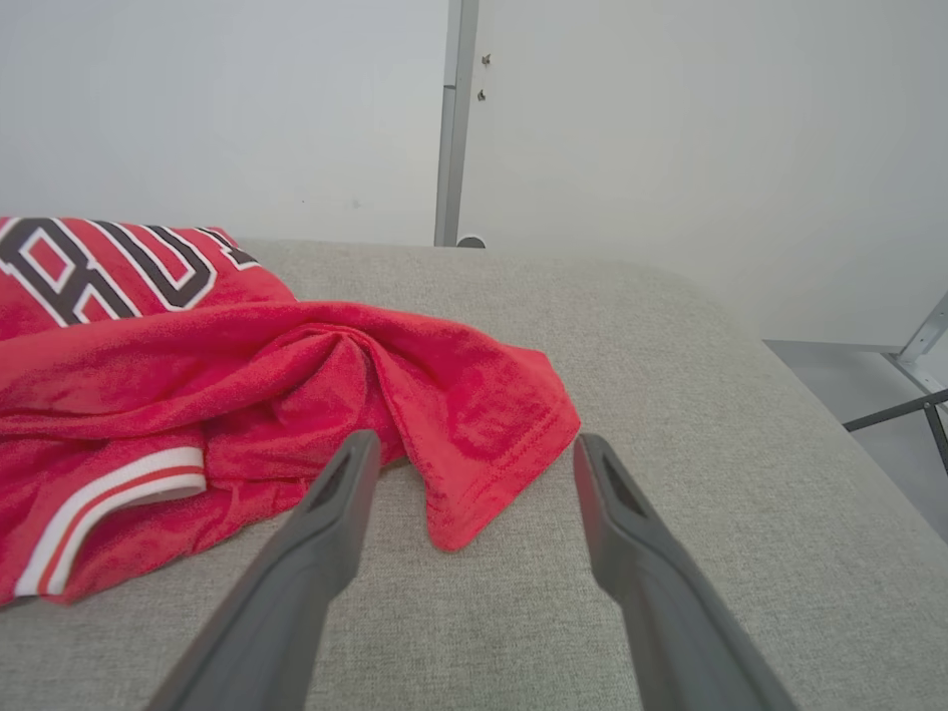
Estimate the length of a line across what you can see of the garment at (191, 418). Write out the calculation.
True size ≈ 13.0 cm
Opposite edges: (169, 228), (207, 547)
Size in the image = √((207 − 169)² + (547 − 228)²) = 321 px
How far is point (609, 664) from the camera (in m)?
0.181
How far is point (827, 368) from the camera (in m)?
1.048
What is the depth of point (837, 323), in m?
0.930
